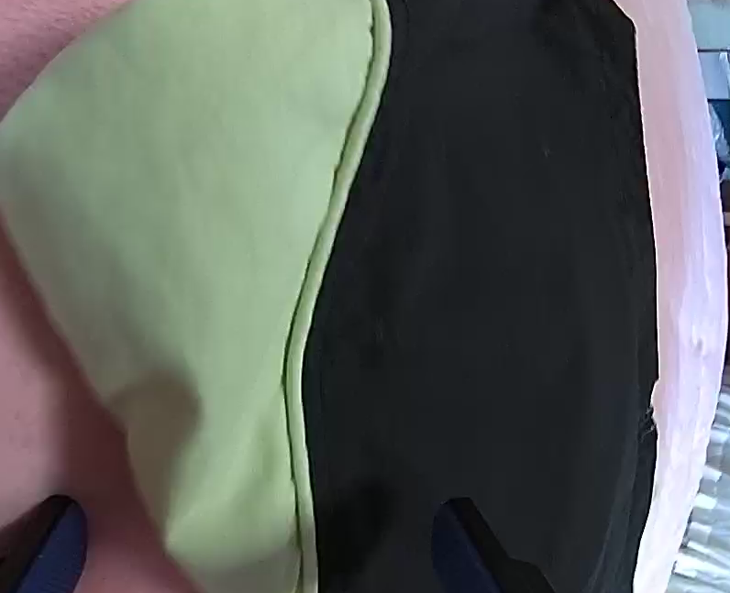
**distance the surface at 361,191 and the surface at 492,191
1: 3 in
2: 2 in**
2

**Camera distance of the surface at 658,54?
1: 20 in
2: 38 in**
1

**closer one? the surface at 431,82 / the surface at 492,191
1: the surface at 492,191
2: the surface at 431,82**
2

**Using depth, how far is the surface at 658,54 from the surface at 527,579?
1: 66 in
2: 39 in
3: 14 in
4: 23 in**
4

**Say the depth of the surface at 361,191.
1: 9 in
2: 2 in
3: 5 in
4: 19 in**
3

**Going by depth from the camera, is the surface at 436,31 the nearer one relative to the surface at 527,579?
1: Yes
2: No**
2

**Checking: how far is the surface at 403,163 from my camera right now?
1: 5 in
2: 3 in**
1

